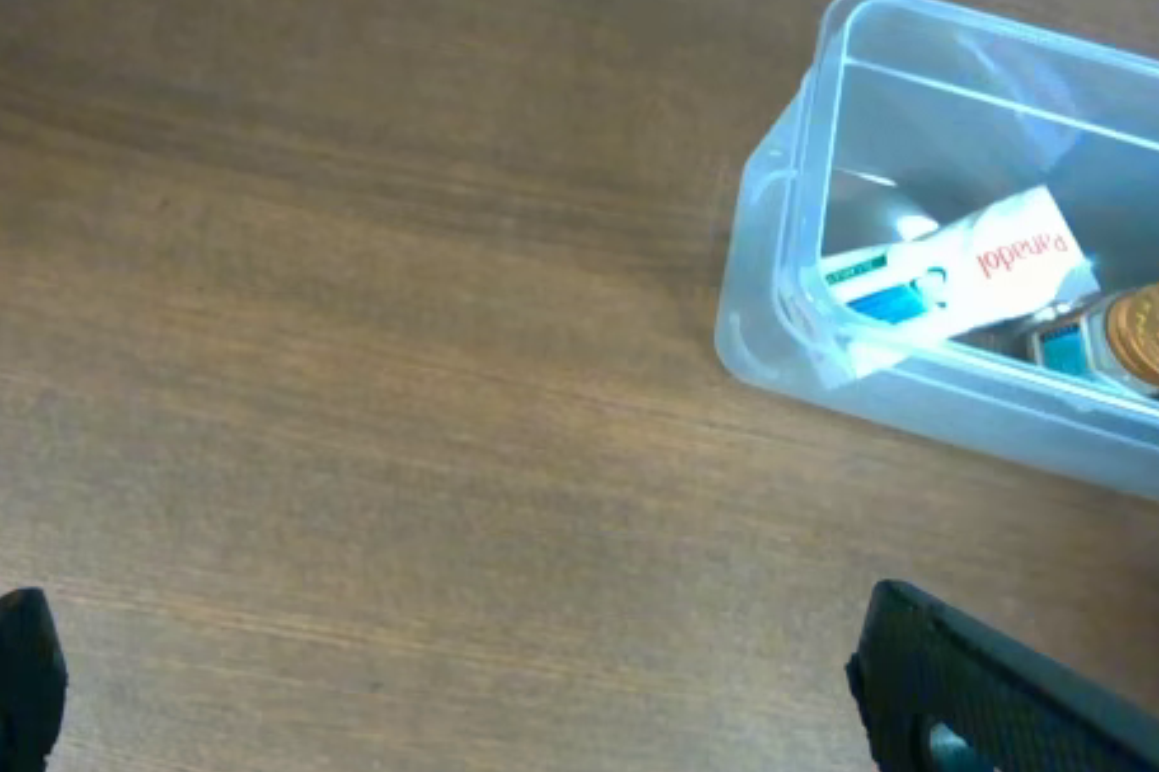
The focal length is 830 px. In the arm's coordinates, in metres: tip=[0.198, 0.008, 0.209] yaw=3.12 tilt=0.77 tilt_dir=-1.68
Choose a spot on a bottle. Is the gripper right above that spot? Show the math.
Bottle: at (1134, 341)
Spot straight below the gripper: (406, 608)
Gap right in the picture ≈ 0.270 m
Gap up in the picture ≈ 0.100 m
Picture right, in the arm's axes = (cos(yaw), sin(yaw)) = (cos(3.12), sin(3.12)) = (-1.000, 0.022)
Picture up, in the arm's axes = (-sin(yaw), cos(yaw)) = (-0.022, -1.000)
Move = gap right · picture right + gap up · picture up = 0.270 · (-1.000, 0.022) + 0.100 · (-0.022, -1.000) = (-0.272, -0.094) m
Target = tip + move = (0.198, 0.008) + (-0.272, -0.094) = (-0.074, -0.086) m
Distance to move = √((-0.272)² + (-0.094)²) = 0.288 m
Lined up (within 0.02 m)? 0.288 ≥ 0.02, so no
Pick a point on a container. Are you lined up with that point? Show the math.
Container: at (959, 107)
Spot straight below the gripper: (406, 608)
Gap right in the picture ≈ 0.208 m
Gap up in the picture ≈ 0.190 m
Picture right, in the arm's axes = (cos(yaw), sin(yaw)) = (cos(3.12), sin(3.12)) = (-1.000, 0.022)
Picture up, in the arm's axes = (-sin(yaw), cos(yaw)) = (-0.022, -1.000)
Move = gap right · picture right + gap up · picture up = 0.208 · (-1.000, 0.022) + 0.190 · (-0.022, -1.000) = (-0.212, -0.185) m
Target = tip + move = (0.198, 0.008) + (-0.212, -0.185) = (-0.014, -0.177) m
Distance to move = √((-0.212)² + (-0.185)²) = 0.281 m
Lined up (within 0.02 m)? 0.281 ≥ 0.02, so no
